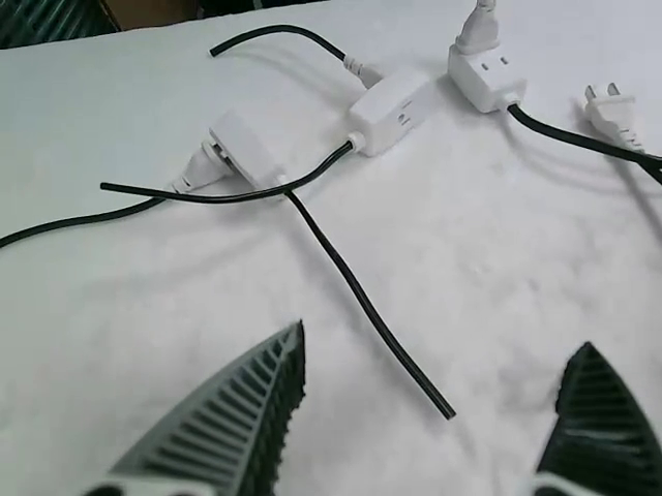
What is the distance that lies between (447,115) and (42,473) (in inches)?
9.65

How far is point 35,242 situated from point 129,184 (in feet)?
0.179

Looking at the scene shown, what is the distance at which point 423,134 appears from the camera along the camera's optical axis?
246mm

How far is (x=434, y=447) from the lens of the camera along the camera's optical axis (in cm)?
17.3

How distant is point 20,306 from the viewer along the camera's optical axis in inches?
8.78

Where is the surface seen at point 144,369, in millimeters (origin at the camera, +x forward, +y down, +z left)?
(199, 54, 74)

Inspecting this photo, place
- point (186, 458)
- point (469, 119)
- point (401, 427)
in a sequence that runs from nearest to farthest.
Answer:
point (186, 458), point (401, 427), point (469, 119)

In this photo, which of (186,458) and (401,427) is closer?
(186,458)

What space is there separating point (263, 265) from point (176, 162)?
84mm

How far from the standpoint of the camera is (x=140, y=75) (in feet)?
0.973

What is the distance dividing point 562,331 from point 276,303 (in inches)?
4.62

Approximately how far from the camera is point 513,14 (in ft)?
0.892

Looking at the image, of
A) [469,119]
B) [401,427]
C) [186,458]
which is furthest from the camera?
[469,119]

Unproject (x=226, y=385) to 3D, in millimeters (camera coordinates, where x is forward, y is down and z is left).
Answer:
(102, 31, 20)

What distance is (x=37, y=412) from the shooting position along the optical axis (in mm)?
197

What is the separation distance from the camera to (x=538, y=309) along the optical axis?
0.194 m

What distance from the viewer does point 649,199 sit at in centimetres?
20.9

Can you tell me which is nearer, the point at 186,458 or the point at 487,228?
the point at 186,458

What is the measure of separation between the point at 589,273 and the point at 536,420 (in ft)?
0.222

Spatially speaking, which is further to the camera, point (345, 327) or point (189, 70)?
point (189, 70)

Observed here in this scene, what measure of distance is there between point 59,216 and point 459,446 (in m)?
0.221

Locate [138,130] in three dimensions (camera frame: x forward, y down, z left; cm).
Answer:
(27.2, -6.5, 10.5)

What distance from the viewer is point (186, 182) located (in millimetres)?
237
